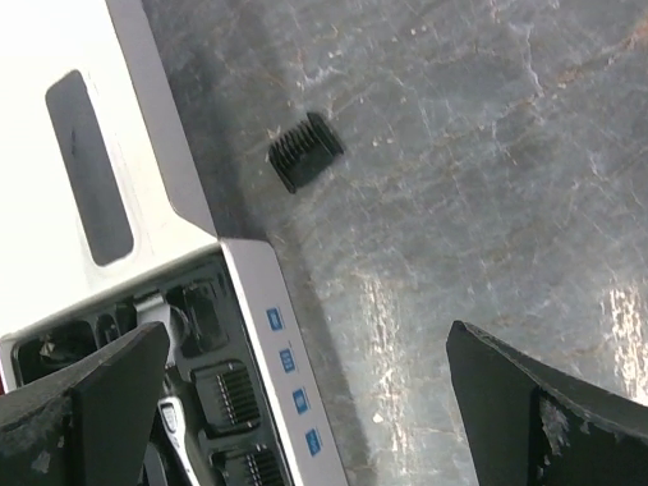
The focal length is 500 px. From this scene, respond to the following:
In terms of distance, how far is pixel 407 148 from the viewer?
1.128 ft

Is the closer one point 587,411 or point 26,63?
point 587,411

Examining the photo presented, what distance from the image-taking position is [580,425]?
0.077m

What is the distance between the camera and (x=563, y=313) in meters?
0.303

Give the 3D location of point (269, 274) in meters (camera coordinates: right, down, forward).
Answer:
(-0.040, 0.023, 0.366)

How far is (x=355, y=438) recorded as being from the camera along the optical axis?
1.173 ft

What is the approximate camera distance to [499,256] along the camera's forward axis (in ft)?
1.046

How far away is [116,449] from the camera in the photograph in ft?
0.354

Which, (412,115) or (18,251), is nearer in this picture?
(412,115)

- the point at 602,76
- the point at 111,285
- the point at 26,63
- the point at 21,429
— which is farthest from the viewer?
the point at 26,63

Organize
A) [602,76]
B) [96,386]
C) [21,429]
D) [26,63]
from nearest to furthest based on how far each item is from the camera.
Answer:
[21,429], [96,386], [602,76], [26,63]

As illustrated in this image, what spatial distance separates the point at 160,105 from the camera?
32.1cm

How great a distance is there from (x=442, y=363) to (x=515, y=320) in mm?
55

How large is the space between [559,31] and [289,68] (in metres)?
0.184

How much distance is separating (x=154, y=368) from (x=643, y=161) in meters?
0.286

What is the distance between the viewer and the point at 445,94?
334mm

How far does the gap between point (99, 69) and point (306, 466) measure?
32.1 centimetres

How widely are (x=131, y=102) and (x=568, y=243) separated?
12.26 inches

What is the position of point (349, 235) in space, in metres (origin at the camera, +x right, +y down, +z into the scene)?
(0.018, -0.005, 0.361)

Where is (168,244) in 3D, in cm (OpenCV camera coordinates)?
(-11.1, 0.2, 35.2)

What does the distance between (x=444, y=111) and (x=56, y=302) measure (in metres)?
0.334

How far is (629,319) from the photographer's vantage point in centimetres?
28.8

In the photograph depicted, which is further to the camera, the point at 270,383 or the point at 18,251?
the point at 18,251
